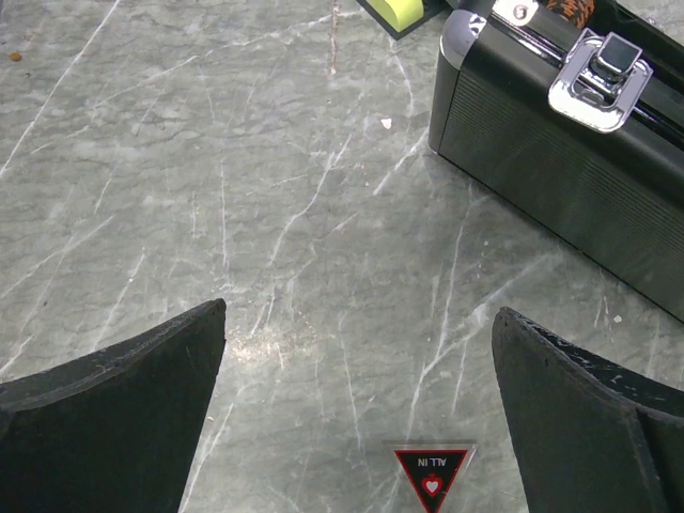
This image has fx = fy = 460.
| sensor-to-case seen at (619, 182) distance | 0.177 m |
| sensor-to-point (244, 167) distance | 0.385 m |
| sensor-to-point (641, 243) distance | 0.234 m |
